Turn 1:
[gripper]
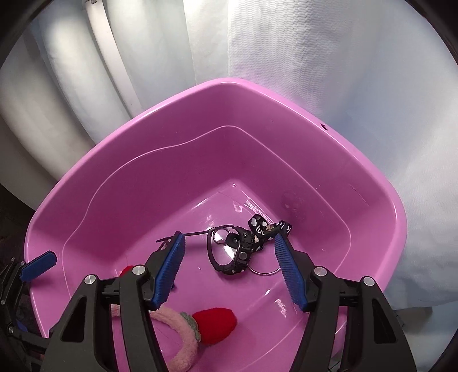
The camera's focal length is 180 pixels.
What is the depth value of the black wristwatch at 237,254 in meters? 0.222 metres.
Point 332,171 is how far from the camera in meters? 0.136 metres.
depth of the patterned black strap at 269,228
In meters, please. 0.247 metres.
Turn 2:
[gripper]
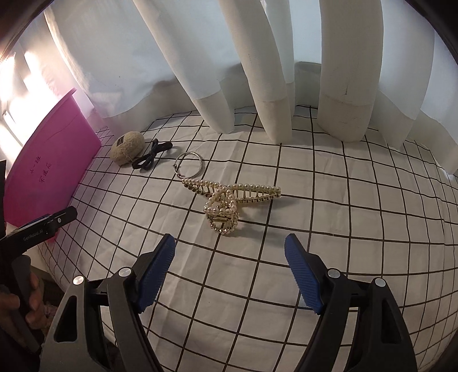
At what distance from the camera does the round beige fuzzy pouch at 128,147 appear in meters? 0.265 metres.
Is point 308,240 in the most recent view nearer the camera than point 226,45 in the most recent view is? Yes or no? Yes.
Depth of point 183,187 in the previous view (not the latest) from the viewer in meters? 0.267 metres.
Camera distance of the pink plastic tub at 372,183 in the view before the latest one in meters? 0.104 metres.
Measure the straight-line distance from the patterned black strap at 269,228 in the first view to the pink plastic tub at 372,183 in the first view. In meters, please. 0.164 metres.
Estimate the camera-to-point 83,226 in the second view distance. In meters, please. 0.234 metres.
